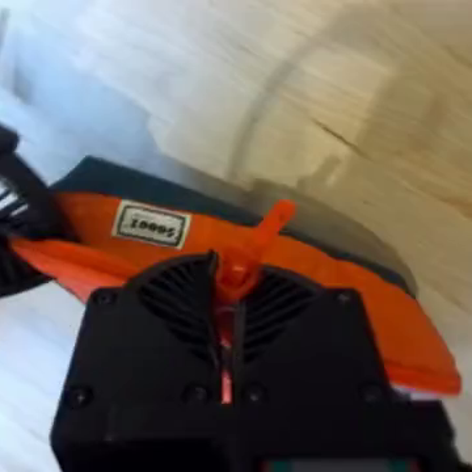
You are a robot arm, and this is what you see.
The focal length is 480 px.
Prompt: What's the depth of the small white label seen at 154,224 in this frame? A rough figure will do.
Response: About 25 cm

